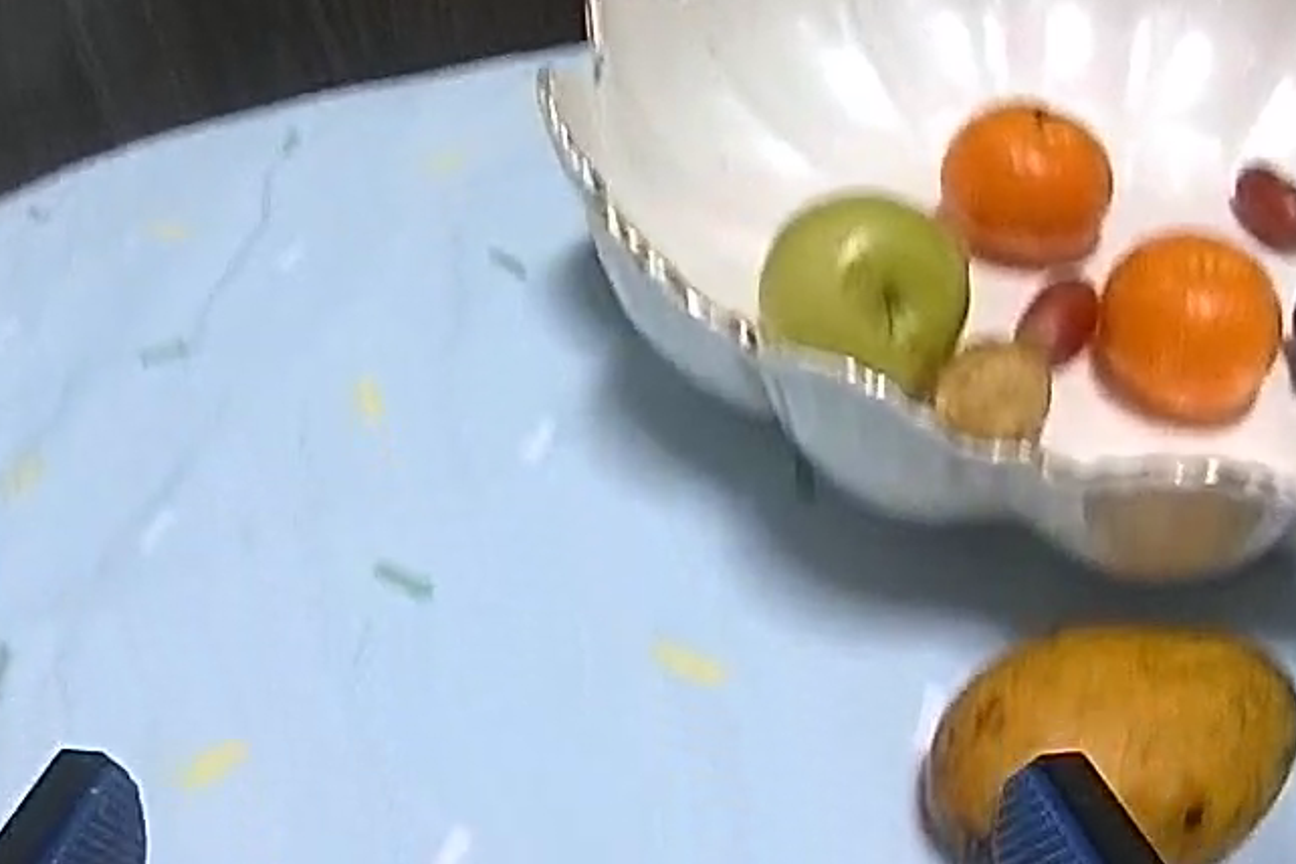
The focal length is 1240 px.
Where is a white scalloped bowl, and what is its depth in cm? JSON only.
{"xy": [1006, 7], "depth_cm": 37.8}
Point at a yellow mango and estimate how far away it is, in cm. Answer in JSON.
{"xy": [1137, 729], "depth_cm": 18.8}
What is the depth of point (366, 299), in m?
0.35
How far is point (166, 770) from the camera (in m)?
0.24
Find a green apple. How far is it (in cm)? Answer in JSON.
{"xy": [862, 275], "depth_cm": 26.3}
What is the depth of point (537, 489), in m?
0.29
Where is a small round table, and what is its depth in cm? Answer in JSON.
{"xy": [174, 515], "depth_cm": 29.6}
